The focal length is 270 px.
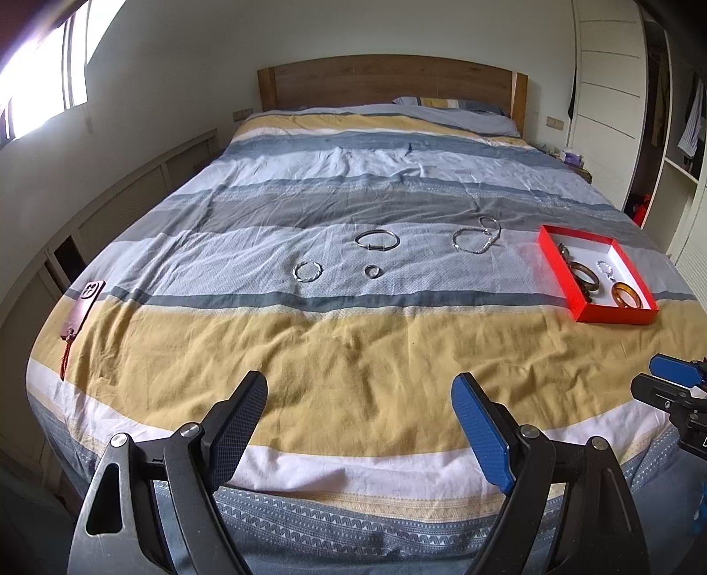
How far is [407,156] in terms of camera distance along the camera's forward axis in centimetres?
81.5

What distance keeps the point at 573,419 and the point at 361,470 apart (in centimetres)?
23.1

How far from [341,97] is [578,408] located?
6.412ft

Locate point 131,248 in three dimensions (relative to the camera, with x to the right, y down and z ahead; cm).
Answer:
(-54.1, -12.7, 47.1)

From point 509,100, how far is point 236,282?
205.3 centimetres

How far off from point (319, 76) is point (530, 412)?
200.7cm

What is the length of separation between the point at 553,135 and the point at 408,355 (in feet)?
7.592

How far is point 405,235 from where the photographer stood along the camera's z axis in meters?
0.443

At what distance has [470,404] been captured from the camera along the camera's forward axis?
0.306 feet

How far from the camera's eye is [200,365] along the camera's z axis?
10.77 inches

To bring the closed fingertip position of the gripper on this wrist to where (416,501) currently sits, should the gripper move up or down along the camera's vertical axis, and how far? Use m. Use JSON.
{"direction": "down", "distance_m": 0.119}

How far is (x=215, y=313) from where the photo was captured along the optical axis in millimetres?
330

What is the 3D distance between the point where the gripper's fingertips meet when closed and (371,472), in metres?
0.115

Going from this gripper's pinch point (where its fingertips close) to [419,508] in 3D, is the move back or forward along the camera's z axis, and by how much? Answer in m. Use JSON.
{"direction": "forward", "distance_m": 0.031}

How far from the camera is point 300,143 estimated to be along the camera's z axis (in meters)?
1.008

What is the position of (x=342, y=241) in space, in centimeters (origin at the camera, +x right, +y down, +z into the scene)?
(-2.8, -9.7, 43.5)

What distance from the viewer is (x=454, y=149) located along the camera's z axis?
0.913 metres

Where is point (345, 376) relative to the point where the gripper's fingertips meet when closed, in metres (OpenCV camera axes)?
(-0.013, 0.039, 0.130)

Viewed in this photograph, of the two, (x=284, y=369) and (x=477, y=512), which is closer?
(x=477, y=512)

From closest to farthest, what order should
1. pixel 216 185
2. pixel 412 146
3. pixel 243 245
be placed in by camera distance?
pixel 243 245, pixel 216 185, pixel 412 146

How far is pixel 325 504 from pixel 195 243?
49.6 centimetres

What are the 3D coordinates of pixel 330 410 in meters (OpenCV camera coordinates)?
(-0.027, 0.101, 0.238)

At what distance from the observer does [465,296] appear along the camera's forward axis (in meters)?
0.335

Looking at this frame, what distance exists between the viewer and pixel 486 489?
0.165 metres

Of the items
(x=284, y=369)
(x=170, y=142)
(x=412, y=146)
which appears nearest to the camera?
(x=284, y=369)

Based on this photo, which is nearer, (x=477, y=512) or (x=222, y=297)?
(x=477, y=512)

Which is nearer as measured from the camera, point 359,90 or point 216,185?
point 216,185
